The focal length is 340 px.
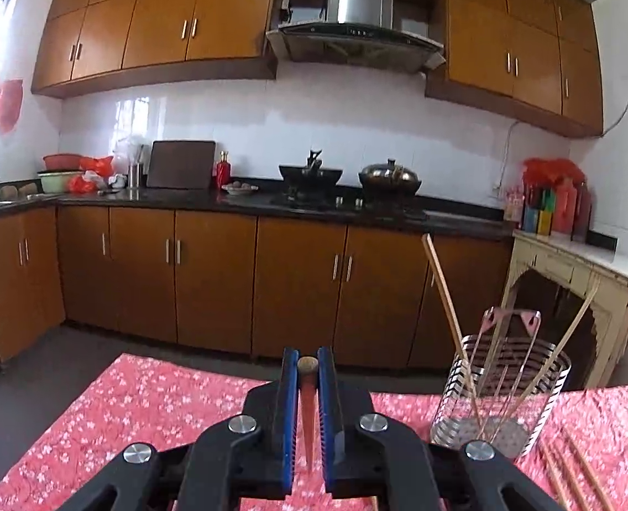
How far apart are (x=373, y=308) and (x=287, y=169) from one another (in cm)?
71.9

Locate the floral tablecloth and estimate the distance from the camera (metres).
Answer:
[116, 409], 0.320 metres

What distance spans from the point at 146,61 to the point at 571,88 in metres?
2.282

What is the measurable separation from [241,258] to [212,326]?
358 mm

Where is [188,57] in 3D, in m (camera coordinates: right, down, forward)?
(-0.605, -0.971, 1.386)

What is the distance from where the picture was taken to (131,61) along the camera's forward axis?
1.387 m

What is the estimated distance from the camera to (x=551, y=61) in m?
1.303

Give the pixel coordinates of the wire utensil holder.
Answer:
(504, 399)

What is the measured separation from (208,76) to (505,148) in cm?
178.6

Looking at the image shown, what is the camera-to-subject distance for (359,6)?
1.353 meters

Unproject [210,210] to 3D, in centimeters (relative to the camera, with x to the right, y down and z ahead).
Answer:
(-42.5, -18.9, 135.4)

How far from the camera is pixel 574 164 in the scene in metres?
1.619

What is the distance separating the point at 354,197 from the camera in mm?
1676

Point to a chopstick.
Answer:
(308, 364)

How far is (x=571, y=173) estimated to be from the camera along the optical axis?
1.565 meters

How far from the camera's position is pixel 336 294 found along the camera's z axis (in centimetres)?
142.3

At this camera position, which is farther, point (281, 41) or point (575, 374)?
point (281, 41)

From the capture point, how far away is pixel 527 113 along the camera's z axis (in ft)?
5.051

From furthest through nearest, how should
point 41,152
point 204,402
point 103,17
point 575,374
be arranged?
point 41,152 > point 103,17 > point 575,374 > point 204,402

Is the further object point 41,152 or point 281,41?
point 41,152
